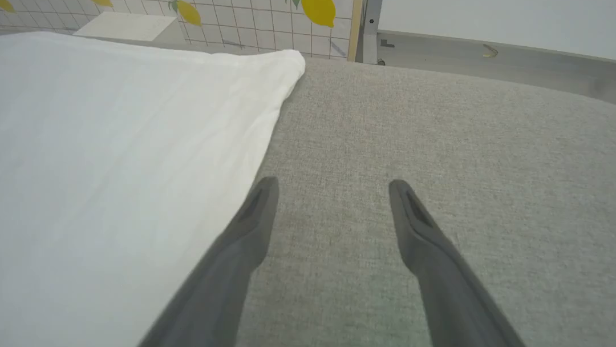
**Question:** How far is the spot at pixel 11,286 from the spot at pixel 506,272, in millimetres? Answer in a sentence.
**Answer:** The estimated distance from the spot at pixel 506,272 to the spot at pixel 11,286 is 215 mm.

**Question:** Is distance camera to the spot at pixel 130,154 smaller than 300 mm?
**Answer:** Yep

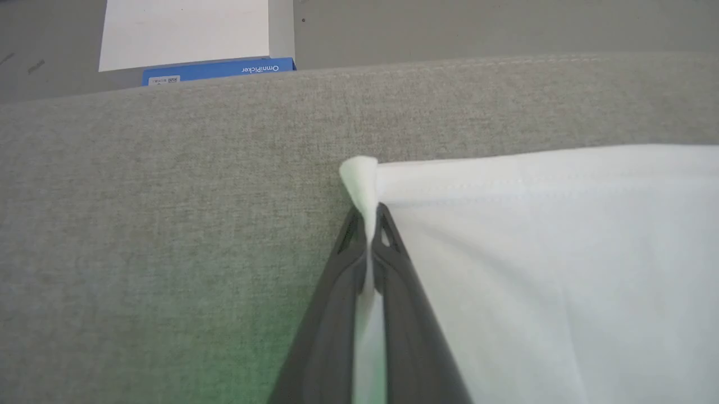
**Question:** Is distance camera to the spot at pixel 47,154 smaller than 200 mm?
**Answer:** Yep

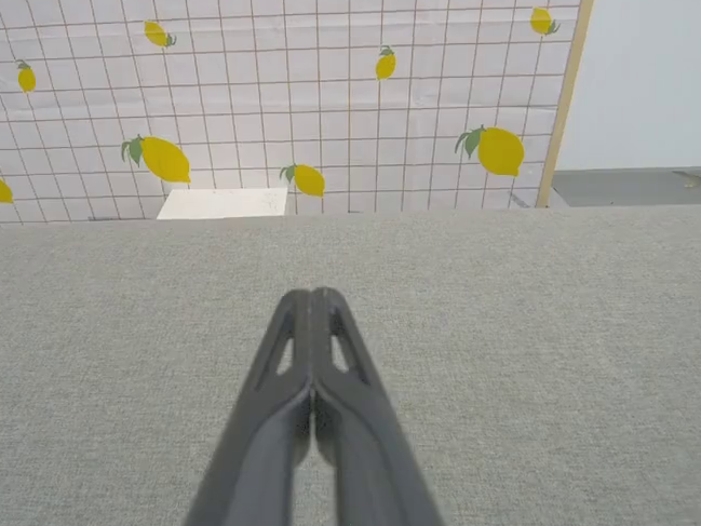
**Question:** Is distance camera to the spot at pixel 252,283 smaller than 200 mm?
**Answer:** Nope

